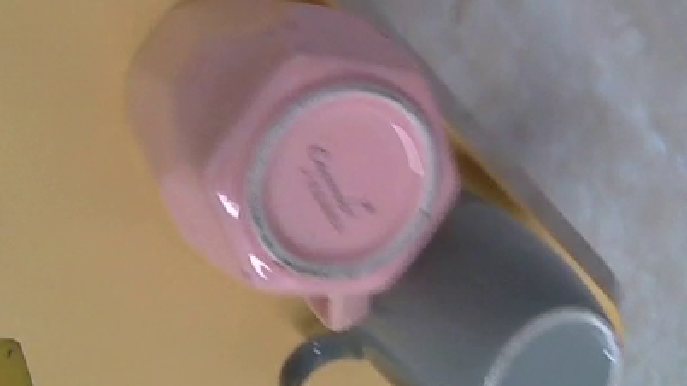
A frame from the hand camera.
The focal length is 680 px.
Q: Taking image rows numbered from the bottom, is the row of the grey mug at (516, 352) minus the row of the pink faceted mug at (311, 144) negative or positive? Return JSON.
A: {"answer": "negative"}
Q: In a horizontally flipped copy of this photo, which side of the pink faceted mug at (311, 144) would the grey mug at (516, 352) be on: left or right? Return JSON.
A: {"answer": "left"}
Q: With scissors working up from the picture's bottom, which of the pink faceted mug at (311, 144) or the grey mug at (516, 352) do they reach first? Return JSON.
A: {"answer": "the grey mug"}
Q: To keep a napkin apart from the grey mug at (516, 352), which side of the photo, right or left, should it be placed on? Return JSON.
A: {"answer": "left"}
